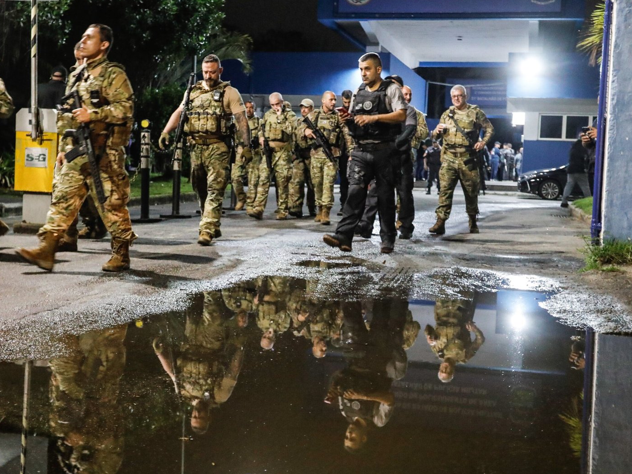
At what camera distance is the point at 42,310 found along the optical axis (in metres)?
5.48

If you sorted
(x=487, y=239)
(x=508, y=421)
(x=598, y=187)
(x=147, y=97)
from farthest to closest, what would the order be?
1. (x=147, y=97)
2. (x=487, y=239)
3. (x=598, y=187)
4. (x=508, y=421)

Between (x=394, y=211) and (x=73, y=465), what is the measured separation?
21.7ft

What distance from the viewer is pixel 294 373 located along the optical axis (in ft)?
13.6

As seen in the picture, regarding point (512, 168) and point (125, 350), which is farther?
point (512, 168)

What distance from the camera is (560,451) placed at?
3.15 m

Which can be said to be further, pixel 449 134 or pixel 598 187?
pixel 449 134

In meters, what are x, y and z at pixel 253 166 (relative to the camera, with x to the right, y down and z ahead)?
(-1.16, -1.30, 15.48)

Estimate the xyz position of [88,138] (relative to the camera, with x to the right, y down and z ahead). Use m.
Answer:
(-1.90, -0.82, 6.99)

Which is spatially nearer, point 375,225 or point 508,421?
point 508,421

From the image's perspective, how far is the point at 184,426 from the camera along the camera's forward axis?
10.8 feet

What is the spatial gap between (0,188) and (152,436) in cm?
1631

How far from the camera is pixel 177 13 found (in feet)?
75.4

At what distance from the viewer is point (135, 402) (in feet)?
11.7

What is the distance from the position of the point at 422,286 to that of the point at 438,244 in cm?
350

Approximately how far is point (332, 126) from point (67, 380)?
10.3 m

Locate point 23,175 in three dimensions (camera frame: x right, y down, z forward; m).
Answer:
(-3.46, -0.73, 9.93)

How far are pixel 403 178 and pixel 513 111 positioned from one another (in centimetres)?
2441

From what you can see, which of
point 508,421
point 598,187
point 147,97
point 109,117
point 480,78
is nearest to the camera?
point 508,421

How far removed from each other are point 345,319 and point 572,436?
2.34 metres

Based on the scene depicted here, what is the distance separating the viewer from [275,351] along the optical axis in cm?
460

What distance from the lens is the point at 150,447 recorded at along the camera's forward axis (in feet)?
9.98

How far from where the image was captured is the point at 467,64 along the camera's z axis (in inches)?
1572
